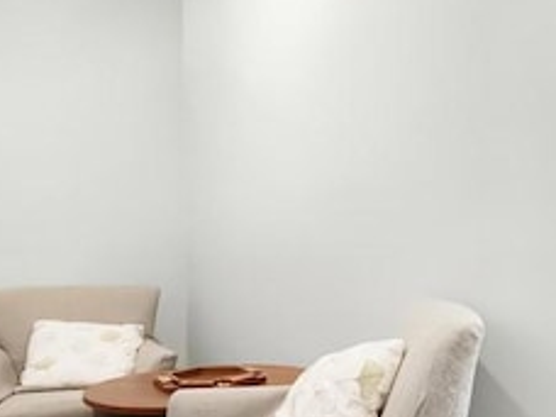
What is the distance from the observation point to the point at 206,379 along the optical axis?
242cm

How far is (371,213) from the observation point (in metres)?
2.41

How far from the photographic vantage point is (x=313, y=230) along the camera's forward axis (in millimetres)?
2777

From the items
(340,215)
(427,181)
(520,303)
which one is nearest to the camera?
(520,303)

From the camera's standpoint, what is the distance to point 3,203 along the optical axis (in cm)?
366

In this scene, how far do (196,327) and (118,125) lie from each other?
1148 mm

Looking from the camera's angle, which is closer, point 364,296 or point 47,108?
point 364,296

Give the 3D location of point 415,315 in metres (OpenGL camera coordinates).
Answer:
(0.40, -0.31, -1.92)

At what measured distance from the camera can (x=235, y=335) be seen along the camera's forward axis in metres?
3.42

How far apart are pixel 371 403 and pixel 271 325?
155 centimetres

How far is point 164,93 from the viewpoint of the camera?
4048 millimetres

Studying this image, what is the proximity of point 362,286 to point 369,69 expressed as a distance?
767 millimetres

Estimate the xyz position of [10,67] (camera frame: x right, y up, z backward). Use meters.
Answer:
(-1.24, 0.67, -3.72)

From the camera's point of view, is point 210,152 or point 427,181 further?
point 210,152

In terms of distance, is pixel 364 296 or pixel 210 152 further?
pixel 210 152

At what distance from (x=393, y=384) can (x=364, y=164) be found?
3.48ft

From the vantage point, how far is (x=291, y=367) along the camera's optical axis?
2845 millimetres

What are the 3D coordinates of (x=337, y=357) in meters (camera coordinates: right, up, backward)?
(0.16, -0.37, -1.72)

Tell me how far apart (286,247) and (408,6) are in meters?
1.16

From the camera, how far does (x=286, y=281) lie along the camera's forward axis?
2977 mm

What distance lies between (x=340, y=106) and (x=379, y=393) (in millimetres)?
1339

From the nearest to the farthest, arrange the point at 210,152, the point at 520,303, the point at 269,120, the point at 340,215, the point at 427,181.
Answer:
the point at 520,303, the point at 427,181, the point at 340,215, the point at 269,120, the point at 210,152

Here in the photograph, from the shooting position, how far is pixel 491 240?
186 centimetres
